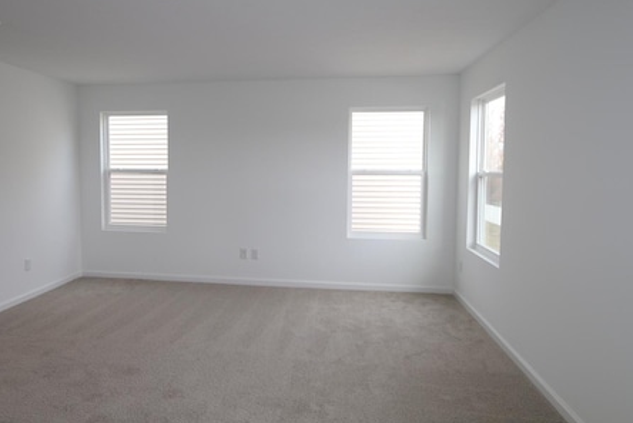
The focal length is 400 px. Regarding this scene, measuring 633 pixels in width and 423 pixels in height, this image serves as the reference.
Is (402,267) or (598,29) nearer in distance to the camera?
(598,29)

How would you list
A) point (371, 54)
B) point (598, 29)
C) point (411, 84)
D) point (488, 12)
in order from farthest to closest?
point (411, 84) > point (371, 54) > point (488, 12) > point (598, 29)

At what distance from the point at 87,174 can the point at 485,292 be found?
4.73 m

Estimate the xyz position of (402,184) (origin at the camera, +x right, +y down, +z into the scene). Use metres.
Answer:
(0.98, -0.33, 4.77)

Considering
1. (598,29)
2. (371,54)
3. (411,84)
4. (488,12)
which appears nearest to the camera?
(598,29)

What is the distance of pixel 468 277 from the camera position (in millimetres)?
4286

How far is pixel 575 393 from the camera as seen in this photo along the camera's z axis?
8.06ft

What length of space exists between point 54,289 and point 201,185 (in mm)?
2086

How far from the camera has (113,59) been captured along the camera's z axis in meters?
3.49

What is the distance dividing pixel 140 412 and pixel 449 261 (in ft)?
11.8

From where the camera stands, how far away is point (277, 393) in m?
2.61

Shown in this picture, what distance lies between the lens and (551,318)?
2697 millimetres

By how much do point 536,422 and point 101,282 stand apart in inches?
177

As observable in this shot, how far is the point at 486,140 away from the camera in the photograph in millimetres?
4023

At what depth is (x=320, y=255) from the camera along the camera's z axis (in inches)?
190

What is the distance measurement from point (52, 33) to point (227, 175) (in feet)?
7.85

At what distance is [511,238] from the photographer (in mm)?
3237

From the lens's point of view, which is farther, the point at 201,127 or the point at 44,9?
the point at 201,127

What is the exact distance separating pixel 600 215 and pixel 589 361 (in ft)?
2.54

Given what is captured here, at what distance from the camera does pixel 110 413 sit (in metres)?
2.27

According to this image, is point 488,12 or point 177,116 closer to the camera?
point 488,12

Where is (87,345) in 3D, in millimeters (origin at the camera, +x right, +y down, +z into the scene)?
(-1853, 1077, 3090)

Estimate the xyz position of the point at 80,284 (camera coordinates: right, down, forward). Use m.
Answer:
(-2.91, 0.89, 4.65)
